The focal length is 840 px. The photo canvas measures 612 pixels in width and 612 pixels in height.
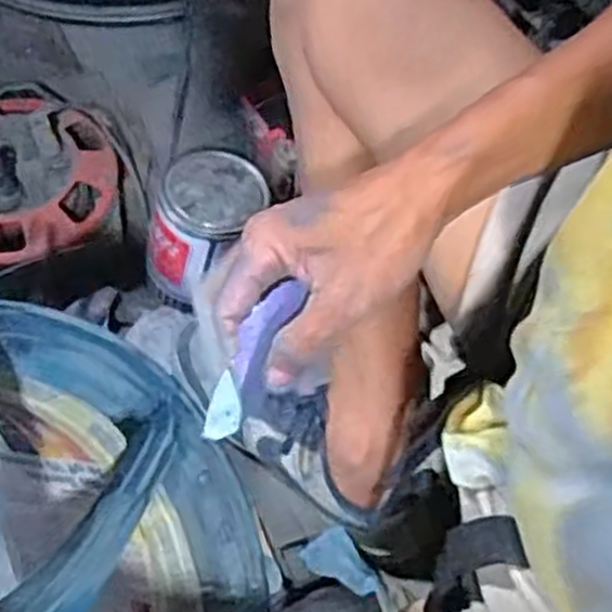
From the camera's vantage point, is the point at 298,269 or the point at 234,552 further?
the point at 234,552

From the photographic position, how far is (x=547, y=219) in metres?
0.512

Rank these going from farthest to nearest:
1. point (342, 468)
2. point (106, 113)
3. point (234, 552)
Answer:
point (106, 113) > point (342, 468) > point (234, 552)

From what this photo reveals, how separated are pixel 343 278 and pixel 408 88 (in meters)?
0.188

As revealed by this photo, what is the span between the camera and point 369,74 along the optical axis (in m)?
0.542

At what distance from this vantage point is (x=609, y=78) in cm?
40.9

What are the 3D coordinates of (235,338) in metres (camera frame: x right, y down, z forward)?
(-0.037, 0.016, 0.435)

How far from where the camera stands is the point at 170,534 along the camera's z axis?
519mm

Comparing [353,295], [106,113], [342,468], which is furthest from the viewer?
[106,113]

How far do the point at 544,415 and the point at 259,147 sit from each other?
1.624ft

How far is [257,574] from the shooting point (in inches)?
20.64

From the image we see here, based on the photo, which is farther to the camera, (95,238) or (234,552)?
(95,238)

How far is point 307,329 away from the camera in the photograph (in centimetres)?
41.4

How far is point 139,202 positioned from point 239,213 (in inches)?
6.91

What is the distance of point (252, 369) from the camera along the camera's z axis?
1.414ft

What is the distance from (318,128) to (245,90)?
240 millimetres

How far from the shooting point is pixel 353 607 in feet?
2.311

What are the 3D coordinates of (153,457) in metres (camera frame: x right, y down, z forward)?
(-0.080, 0.078, 0.444)

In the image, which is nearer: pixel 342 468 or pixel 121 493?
pixel 121 493

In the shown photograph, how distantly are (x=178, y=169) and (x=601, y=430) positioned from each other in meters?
0.533

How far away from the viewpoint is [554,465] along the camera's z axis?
360 millimetres

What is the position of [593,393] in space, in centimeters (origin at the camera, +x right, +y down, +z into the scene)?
(9.8, 2.9, 31.0)

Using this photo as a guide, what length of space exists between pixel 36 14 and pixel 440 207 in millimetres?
762
